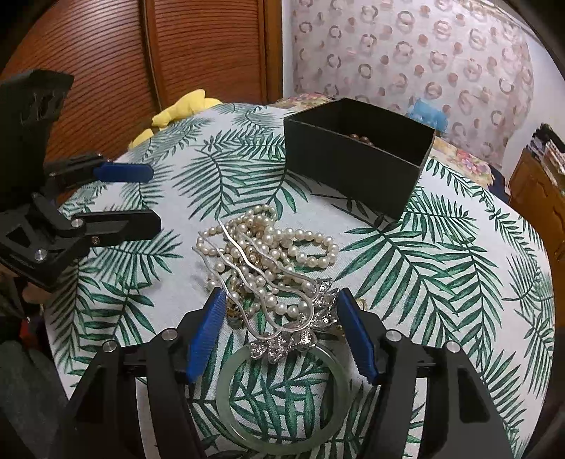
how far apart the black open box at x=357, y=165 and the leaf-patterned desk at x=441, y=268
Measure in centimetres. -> 10.8 centimetres
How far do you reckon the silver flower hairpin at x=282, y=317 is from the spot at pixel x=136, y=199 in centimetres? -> 20.8 centimetres
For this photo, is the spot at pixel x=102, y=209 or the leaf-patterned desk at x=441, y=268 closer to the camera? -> the leaf-patterned desk at x=441, y=268
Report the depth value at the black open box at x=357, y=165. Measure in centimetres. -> 16.1 centimetres
